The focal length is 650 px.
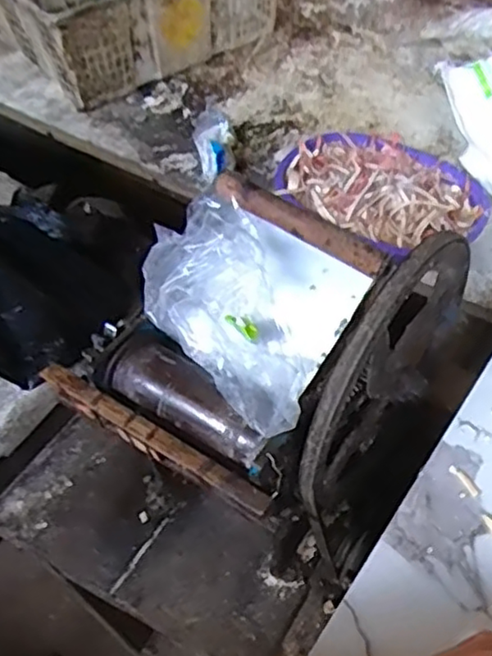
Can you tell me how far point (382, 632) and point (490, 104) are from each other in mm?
827

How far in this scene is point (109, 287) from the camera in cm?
86.3

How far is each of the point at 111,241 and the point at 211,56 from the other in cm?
59.6

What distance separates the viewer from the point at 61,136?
1.182 meters

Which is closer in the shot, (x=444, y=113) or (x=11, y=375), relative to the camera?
(x=11, y=375)

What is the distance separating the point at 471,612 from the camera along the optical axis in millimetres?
411

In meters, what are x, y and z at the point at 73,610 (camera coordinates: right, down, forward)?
(-0.328, 0.549, 1.254)

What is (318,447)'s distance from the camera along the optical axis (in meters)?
0.455

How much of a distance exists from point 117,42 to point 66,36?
91mm

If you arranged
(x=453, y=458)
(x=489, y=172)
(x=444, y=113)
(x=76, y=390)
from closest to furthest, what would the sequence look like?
(x=453, y=458), (x=76, y=390), (x=489, y=172), (x=444, y=113)

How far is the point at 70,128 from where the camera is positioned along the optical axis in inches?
46.61

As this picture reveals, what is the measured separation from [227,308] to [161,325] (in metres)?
0.057

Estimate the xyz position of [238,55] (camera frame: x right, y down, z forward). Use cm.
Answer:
(-0.2, -48.7, 129.3)

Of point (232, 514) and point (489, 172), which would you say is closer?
point (232, 514)

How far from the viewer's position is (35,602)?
1.269 meters

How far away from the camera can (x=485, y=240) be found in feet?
3.143

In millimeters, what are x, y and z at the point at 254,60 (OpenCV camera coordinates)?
(28, -478, 1284)

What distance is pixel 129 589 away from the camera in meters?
0.679

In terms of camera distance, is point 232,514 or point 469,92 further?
point 469,92

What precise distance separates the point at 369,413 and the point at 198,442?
15.0 cm

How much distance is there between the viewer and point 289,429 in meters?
0.494

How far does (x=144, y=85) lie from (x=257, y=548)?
2.826ft

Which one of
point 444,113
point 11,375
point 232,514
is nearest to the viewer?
point 232,514
